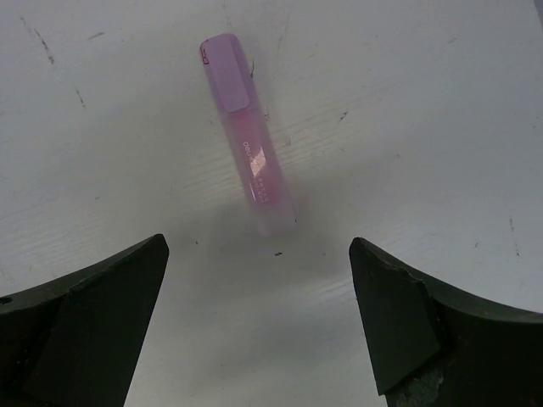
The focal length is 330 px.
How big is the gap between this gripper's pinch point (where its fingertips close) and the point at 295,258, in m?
0.062

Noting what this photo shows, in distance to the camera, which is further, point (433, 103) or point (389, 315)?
point (433, 103)

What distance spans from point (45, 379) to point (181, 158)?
148 millimetres

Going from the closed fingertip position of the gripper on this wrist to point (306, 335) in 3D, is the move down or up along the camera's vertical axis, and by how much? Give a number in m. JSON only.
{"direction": "down", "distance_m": 0.064}

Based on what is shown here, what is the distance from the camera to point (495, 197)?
7.79 inches

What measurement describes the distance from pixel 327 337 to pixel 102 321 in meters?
0.151

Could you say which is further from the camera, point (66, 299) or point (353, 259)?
point (353, 259)

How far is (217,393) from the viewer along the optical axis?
0.216 meters

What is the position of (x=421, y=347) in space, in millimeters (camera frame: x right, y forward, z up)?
(37, 82, -34)

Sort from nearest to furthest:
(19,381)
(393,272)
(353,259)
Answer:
(19,381), (393,272), (353,259)

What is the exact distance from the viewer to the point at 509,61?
191mm

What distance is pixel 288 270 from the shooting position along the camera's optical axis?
0.207 metres

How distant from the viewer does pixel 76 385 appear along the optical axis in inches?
3.25

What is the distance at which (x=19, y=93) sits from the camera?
203mm

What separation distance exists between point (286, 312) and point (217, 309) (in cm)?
4.4

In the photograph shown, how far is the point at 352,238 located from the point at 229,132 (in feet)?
0.323

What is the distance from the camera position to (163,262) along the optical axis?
0.145m

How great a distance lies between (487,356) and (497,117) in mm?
185

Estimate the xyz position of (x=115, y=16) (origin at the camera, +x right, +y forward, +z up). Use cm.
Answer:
(-9.3, 19.7, 11.5)

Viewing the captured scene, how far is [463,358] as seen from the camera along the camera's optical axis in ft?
0.210

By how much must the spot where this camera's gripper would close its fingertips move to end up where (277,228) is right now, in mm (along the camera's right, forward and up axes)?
(10, 55, 4)

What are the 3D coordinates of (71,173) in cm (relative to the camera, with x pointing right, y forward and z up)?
(-12.5, 20.6, 2.2)

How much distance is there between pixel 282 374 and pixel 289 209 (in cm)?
10.7

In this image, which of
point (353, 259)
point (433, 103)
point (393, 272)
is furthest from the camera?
point (433, 103)

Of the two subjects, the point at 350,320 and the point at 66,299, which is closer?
the point at 66,299

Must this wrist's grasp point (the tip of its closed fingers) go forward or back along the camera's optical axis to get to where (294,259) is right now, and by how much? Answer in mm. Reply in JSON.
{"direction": "forward", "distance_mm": 56}

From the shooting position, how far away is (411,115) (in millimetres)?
196
